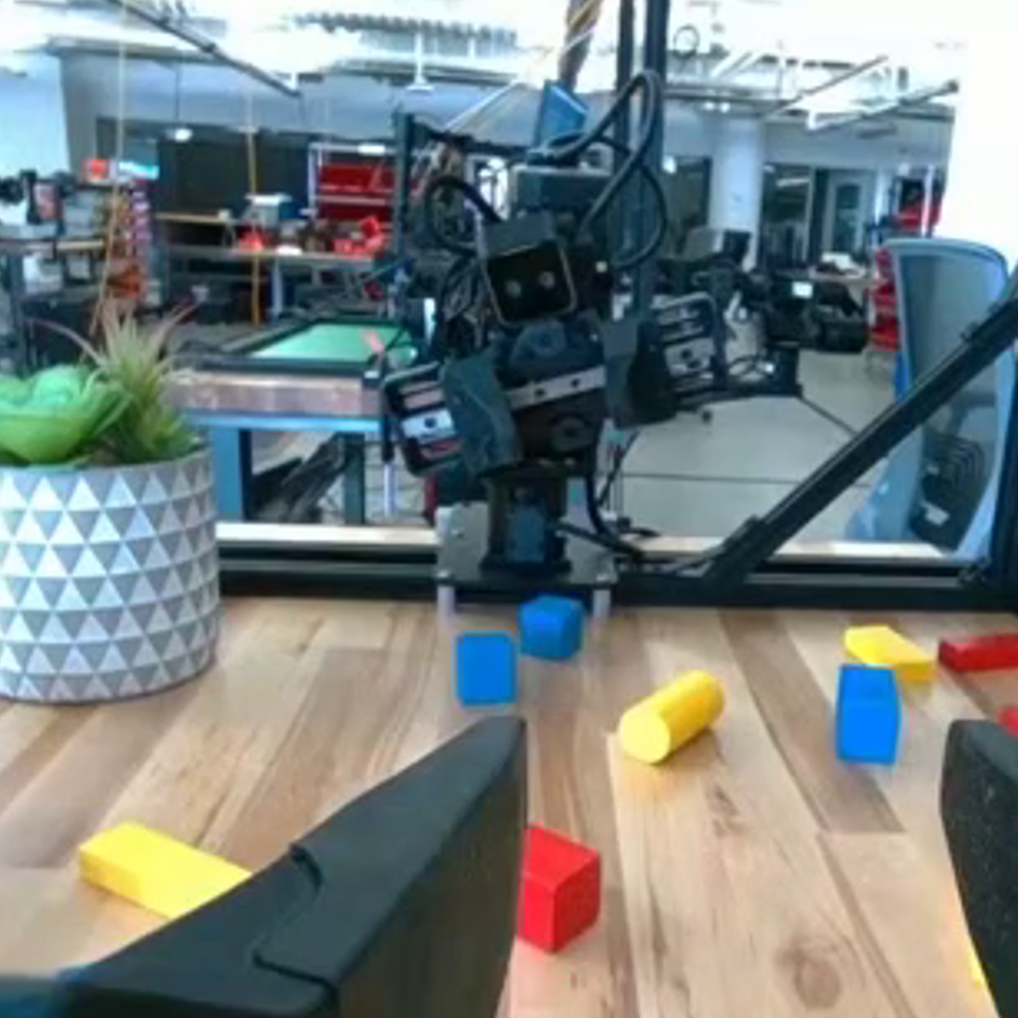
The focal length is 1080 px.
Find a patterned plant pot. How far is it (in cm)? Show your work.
Position in the image: (77, 542)
Opposite edges: (80, 472), (86, 701)
Size in the image = √((86 - 80)² + (701 - 472)²) = 229 px
Actual size ≈ 12.3 cm
Distance = focal length · actual size / size in the image = 1080 · 12.3 / 229 = 58.0 cm
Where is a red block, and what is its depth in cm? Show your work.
Position in the image: (558, 890)
Opposite edges: (555, 950), (564, 838)
Size in the image = √((564 - 555)² + (950 - 838)²) = 112 px
Actual size ≈ 4.1 cm
Distance = focal length · actual size / size in the image = 1080 · 4.1 / 112 = 39.5 cm
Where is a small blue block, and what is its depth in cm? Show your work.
Position in the image: (867, 698)
Opposite edges: (868, 668), (868, 761)
Size in the image = 761 - 668 = 93 px
Actual size ≈ 5.1 cm
Distance = focal length · actual size / size in the image = 1080 · 5.1 / 93 = 59.2 cm
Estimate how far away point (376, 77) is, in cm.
434.3
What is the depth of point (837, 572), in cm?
83.3
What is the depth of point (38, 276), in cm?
447.7
